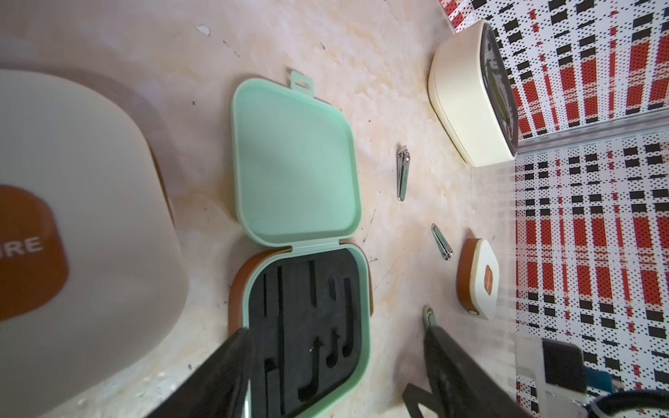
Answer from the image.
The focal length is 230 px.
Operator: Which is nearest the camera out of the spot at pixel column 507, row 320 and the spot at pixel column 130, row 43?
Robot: The spot at pixel column 130, row 43.
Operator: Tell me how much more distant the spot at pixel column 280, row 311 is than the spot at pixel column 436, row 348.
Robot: 0.068 m.
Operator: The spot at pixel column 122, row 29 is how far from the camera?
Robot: 0.114 m.
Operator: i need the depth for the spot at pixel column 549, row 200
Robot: 0.681 m.
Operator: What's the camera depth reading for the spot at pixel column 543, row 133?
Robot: 0.700 m.
